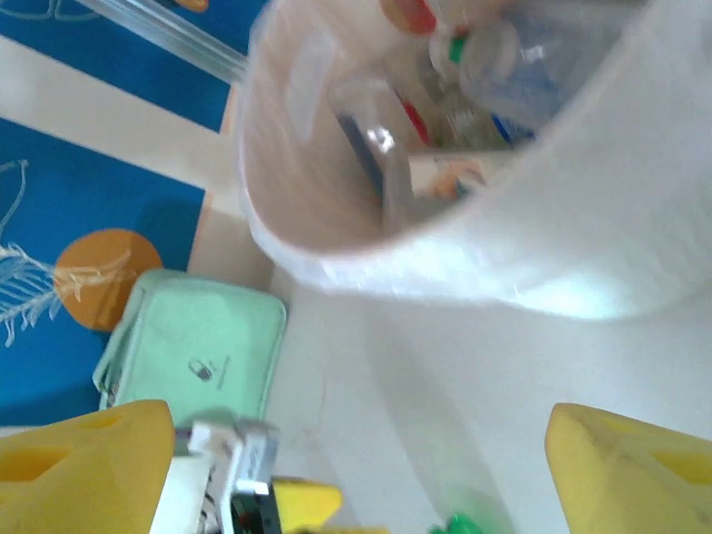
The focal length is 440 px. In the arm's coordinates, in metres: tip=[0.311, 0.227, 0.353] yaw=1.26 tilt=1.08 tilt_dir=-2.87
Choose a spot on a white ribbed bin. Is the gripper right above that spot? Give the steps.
White ribbed bin: at (501, 256)
Where the gripper would land: (693, 431)
Error right in the picture ≈ 0.001 m
Error up in the picture ≈ 0.058 m
Picture right, in the arm's axes = (cos(yaw), sin(yaw)) = (cos(1.26), sin(1.26)) = (0.306, 0.952)
Picture up, in the arm's axes = (-sin(yaw), cos(yaw)) = (-0.952, 0.306)
Move = error right × picture right + error up × picture up = 0.001 × (0.306, 0.952) + 0.058 × (-0.952, 0.306) = (-0.055, 0.019) m
New position = tip + move = (0.311, 0.227) + (-0.055, 0.019) = (0.256, 0.246) m
Distance to move = √((-0.055)² + 0.019²) = 0.058 m
Lined up (within 0.02 m)? 0.058 ≥ 0.02, so no
